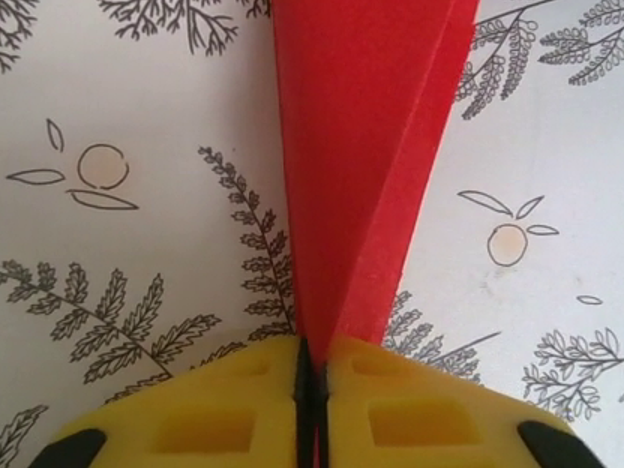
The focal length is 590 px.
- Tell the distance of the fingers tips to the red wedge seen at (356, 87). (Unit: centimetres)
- Approximately 4.5 cm
